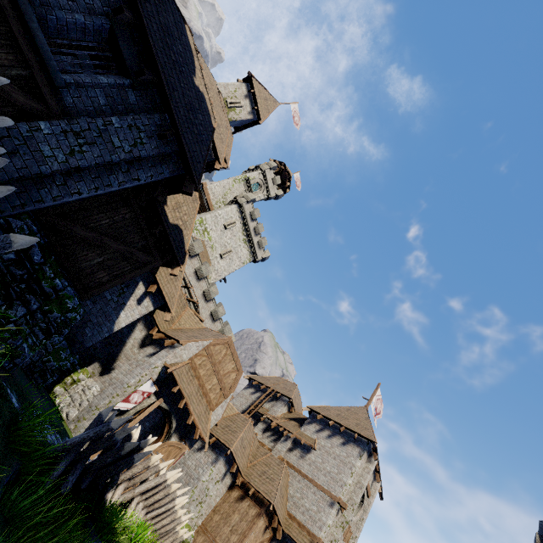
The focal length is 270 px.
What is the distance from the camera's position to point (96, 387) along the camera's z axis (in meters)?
14.1

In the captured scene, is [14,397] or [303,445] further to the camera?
[303,445]

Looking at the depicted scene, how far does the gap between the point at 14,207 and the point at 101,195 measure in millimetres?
3965

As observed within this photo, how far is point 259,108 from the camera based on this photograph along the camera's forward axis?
25609 mm

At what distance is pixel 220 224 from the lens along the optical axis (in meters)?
41.0

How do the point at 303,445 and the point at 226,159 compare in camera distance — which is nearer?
the point at 226,159

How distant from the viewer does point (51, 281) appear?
8.14 metres

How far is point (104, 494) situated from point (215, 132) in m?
16.7

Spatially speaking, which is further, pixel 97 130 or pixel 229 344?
pixel 229 344

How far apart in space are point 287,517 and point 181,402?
13.2 meters

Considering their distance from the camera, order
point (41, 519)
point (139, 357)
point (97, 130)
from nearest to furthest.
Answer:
point (41, 519) < point (97, 130) < point (139, 357)

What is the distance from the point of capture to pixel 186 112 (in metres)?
8.27

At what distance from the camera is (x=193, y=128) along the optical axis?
863 cm

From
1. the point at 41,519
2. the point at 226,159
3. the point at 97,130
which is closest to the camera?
the point at 41,519

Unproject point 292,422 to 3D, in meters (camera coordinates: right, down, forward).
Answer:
(2.07, 15.01, 27.06)

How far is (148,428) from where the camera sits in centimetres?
1777

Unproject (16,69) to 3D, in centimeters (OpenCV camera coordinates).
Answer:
(-515, -409, 549)

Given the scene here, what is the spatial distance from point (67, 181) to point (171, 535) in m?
14.0

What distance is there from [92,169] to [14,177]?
4.93 feet

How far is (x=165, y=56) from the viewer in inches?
295

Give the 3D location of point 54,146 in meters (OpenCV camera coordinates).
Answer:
(-4.72, -2.73, 5.91)

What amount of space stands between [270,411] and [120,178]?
2732 cm

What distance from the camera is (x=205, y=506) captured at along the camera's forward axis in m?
18.1
